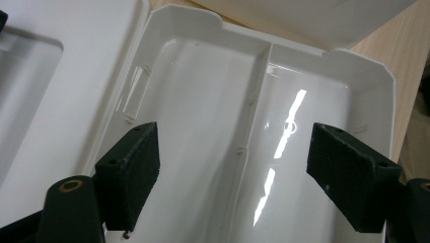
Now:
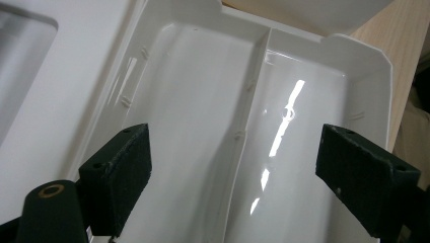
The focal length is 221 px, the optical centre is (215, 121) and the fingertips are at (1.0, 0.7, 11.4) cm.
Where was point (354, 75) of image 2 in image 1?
[357, 87]
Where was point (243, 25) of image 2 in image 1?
[245, 40]
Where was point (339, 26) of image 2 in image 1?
[340, 40]
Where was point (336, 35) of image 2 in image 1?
[337, 50]
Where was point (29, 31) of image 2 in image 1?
[36, 53]
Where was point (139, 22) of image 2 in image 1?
[142, 40]
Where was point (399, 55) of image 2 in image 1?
[402, 69]
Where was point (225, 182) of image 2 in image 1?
[228, 196]
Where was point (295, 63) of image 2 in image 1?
[297, 75]
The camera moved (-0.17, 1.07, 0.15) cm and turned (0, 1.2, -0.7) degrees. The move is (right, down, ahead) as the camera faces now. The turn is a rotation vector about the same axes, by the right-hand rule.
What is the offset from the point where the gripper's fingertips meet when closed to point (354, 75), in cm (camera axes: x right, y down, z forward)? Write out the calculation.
Same point in image 1: (357, 87)
Lens distortion: small
Corrected for the turn = (357, 87) rotated by (0, -1.2, 0.7) degrees = (351, 89)
Disparity in y = 89 - 75 = 14 px
Pixels from centre = 89 - 121 = -32 px
Depth = (focal length * move down - pixels from centre * move ahead) / disparity = (221 * 1.07 - (-32) * 0.15) / 14 = (236.47 - (-4.8)) / 14 = 241.27 / 14 = 17.2 cm
Right of the camera: about 11.0 cm
Down from the camera: about -3.7 cm
From the fingertips = (right, down, depth) - fingertips = (11.0, -3.7, 17.2) - (1.0, 0.7, 11.4) = (10.0, -4.4, 5.8) cm
Between the fingers? no
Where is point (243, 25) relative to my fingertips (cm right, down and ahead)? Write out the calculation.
Same point in image 1: (245, 40)
Lens distortion: small
Corrected for the turn = (245, 40) rotated by (0, -1.2, 0.7) degrees = (241, 41)
Disparity in y = 41 - 25 = 16 px
Pixels from centre = 41 - 121 = -80 px
Depth = (focal length * move down - pixels from centre * move ahead) / disparity = (221 * 1.07 - (-80) * 0.15) / 16 = (236.47 - (-12)) / 16 = 248.47 / 16 = 15.5 cm
Right of the camera = (x - centre x) * depth / focal length = (243 - 215) * 15.5 / 221 = 2.0 cm
Down from the camera = (y - centre y) * depth / focal length = (25 - 121) * 15.5 / 221 = -6.7 cm
From the fingertips = (right, down, depth) - fingertips = (2.0, -6.7, 15.5) - (1.0, 0.7, 11.4) = (1.0, -7.4, 4.1) cm
Between the fingers? no
